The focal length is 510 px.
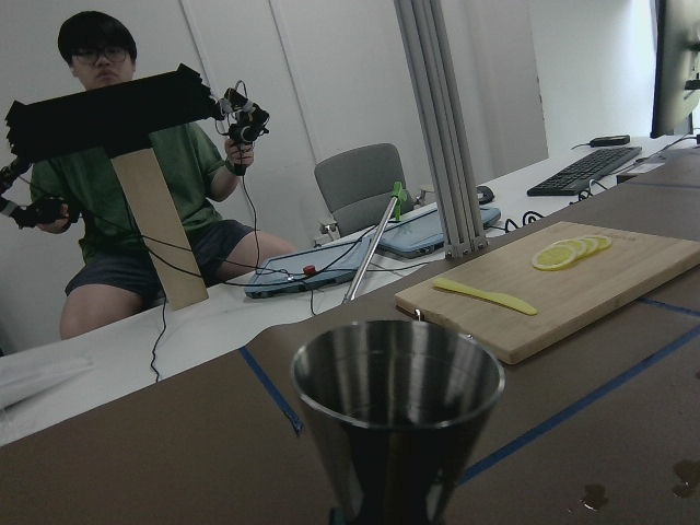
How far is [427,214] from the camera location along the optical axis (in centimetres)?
141.3

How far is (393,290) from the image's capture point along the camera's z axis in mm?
778

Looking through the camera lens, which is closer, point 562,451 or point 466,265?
point 562,451

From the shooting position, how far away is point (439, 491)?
189 mm

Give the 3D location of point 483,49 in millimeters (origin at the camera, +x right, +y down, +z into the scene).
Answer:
(709, -1147, 2703)

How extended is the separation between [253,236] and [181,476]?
1141mm

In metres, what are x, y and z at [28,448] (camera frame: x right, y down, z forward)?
(-0.381, 0.218, 0.600)

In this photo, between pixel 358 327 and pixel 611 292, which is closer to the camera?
pixel 358 327

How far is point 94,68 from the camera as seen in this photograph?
4.796 ft

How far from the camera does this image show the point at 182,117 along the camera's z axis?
1.20m

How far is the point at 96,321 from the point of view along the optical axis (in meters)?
1.32

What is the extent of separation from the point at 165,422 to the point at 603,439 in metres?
0.45

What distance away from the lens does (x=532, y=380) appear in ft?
1.60

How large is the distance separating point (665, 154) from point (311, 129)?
1.85 meters

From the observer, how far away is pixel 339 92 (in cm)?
278.8

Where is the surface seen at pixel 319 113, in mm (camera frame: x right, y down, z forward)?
(-165, -824, 2752)

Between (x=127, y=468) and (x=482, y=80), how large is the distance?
9.000ft

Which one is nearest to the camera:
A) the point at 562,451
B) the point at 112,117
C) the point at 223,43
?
the point at 562,451

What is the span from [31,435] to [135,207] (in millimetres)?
666

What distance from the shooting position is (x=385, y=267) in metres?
1.18

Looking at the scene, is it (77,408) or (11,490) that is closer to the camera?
(11,490)

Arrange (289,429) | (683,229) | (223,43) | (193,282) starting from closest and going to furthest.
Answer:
(289,429), (683,229), (193,282), (223,43)

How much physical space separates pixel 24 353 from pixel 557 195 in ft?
4.38
